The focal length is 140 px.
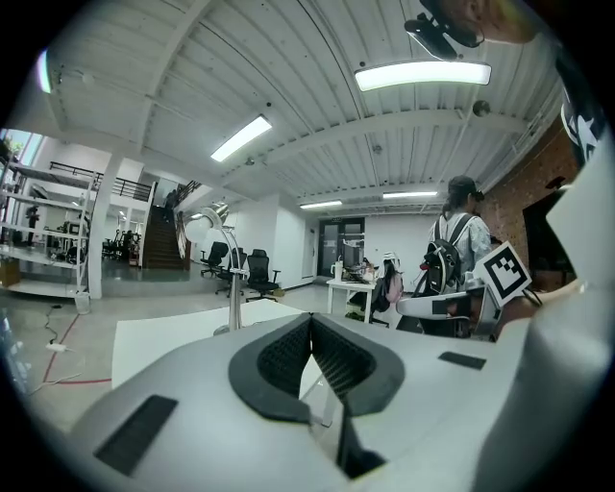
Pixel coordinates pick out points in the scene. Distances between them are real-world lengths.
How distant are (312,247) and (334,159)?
343.9cm

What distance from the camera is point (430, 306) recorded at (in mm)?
153

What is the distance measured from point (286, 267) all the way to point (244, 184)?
2590 mm

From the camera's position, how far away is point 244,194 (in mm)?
3915

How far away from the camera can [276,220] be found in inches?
148.43

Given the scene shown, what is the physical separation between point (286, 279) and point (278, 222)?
5.401ft

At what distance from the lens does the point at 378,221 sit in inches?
185.80

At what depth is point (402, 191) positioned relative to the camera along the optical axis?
107.23 inches

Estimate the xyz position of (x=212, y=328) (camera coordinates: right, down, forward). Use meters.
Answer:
(-0.378, 0.330, 0.459)

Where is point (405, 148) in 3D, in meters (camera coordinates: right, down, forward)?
(1.626, -1.614, 1.918)

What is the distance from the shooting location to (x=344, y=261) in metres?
2.083

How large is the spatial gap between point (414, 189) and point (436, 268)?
316.2 cm

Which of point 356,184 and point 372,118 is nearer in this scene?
point 372,118

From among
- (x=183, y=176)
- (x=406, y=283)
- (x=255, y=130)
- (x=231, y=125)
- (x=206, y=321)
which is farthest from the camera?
(x=406, y=283)

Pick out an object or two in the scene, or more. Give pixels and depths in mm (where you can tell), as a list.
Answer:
- lamp (234, 298): 413 mm
- backpack (451, 261)

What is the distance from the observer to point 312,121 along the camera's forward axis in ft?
5.460

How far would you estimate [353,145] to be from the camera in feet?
6.853

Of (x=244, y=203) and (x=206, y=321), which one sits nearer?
(x=206, y=321)
